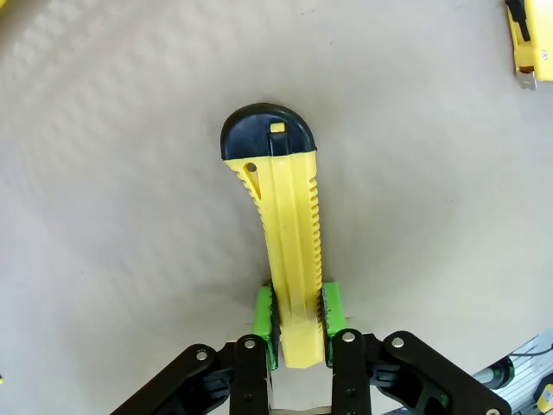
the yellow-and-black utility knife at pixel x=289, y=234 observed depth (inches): 5
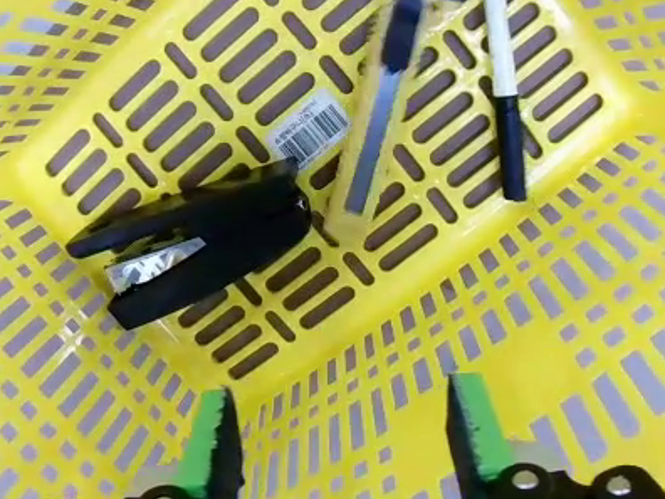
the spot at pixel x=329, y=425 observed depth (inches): 11
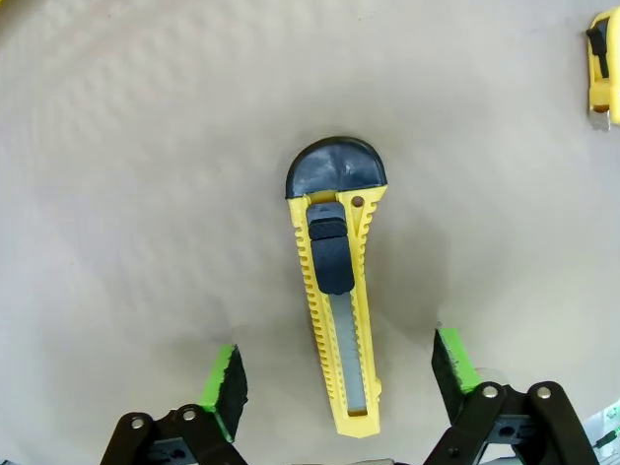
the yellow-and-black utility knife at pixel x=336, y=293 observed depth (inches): 5
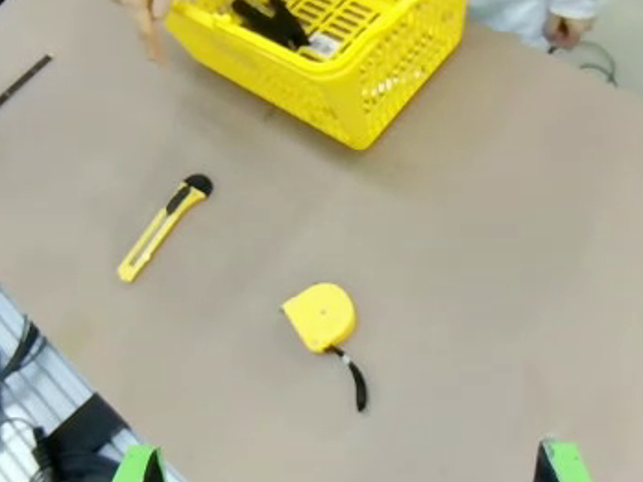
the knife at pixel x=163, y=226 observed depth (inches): 28
